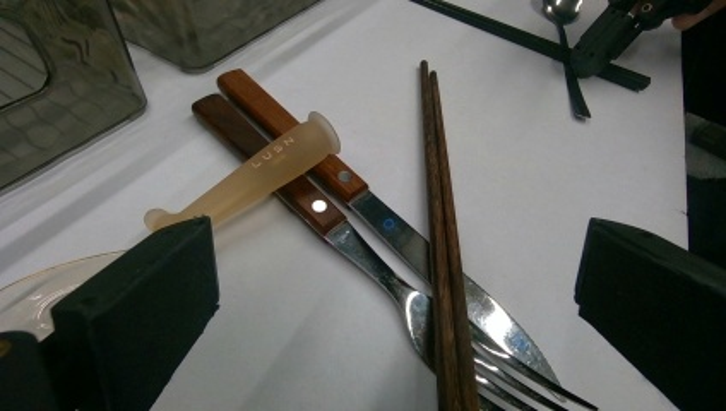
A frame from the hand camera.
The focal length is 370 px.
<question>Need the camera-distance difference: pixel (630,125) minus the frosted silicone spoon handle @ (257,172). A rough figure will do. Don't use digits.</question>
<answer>nine centimetres</answer>
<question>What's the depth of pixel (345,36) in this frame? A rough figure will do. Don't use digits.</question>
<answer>twenty-five centimetres</answer>
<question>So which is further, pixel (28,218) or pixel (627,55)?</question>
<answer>pixel (627,55)</answer>
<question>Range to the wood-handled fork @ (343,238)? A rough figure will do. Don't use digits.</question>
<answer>fifteen centimetres</answer>
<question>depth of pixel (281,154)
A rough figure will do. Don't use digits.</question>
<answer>fifteen centimetres</answer>
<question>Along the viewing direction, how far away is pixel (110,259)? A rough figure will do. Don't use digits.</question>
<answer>thirteen centimetres</answer>
